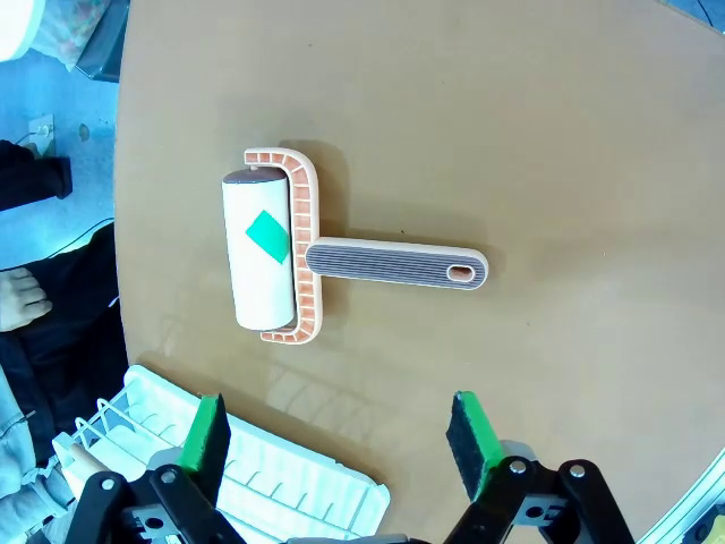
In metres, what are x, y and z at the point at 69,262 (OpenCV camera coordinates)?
(-0.604, -0.036, 0.694)

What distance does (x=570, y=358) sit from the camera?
251 millimetres

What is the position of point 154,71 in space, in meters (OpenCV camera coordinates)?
(-0.158, -0.158, 0.255)

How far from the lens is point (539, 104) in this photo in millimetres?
198

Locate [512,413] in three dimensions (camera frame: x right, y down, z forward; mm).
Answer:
(112, 99, 280)

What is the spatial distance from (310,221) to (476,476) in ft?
0.569

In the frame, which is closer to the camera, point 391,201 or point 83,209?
point 391,201

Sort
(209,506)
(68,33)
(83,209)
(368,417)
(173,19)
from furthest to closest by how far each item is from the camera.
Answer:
(83,209)
(68,33)
(368,417)
(173,19)
(209,506)

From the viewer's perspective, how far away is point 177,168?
0.935 feet

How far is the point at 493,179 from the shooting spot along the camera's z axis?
223mm

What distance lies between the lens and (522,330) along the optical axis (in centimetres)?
25.4

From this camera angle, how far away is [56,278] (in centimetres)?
63.9

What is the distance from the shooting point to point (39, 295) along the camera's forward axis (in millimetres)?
541

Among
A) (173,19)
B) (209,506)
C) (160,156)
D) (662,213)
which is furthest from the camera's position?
(160,156)

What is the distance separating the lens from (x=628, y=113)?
18.3cm

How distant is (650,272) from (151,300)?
40.2cm

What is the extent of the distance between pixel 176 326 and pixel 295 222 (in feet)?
0.632

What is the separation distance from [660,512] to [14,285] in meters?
0.904

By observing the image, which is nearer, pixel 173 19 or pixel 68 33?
pixel 173 19

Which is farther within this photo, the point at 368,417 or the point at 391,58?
the point at 368,417

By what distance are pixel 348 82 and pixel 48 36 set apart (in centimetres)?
78.9

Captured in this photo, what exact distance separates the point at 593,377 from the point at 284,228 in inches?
9.06

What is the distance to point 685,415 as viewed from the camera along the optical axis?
0.235 m
